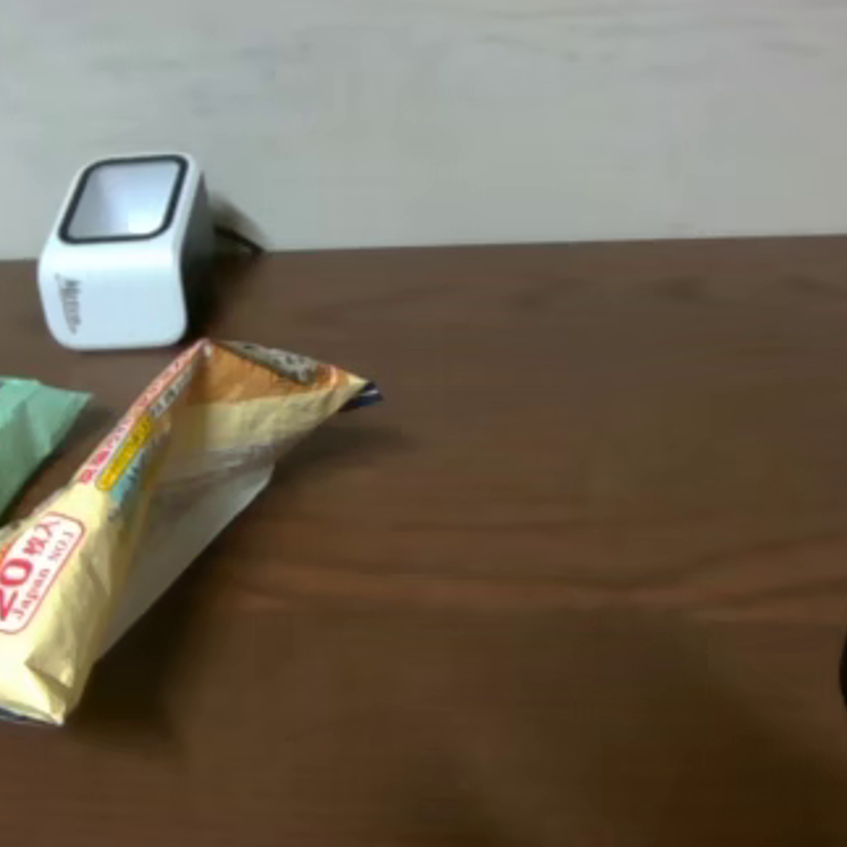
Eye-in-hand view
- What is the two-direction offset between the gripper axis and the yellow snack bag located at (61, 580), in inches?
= left by 3.9 and down by 3.5
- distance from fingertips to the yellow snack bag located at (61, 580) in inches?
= 7.2
